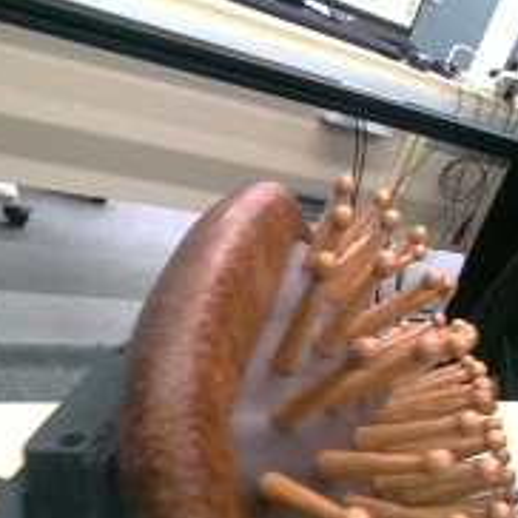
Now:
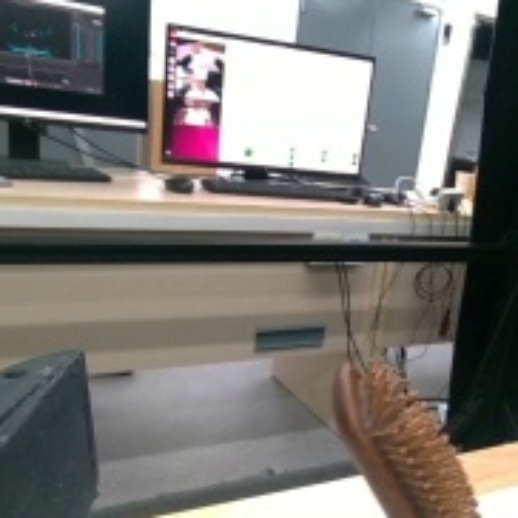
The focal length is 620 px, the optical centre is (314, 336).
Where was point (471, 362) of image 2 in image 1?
[480, 281]
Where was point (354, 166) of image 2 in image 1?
[407, 18]
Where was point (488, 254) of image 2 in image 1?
out of view
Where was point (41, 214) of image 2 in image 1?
out of view
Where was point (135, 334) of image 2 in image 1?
[98, 152]
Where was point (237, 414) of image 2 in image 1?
hidden
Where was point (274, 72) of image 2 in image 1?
out of view
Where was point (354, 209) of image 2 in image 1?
[394, 66]
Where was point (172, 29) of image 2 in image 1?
out of view
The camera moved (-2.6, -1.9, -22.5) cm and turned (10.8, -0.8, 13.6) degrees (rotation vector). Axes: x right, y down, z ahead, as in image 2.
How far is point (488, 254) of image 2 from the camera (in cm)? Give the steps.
In image 1: out of view, so can't triangulate
Depth ≈ 148.0 cm
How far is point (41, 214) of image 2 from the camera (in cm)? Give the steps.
In image 1: out of view, so can't triangulate
Depth ≈ 124.0 cm
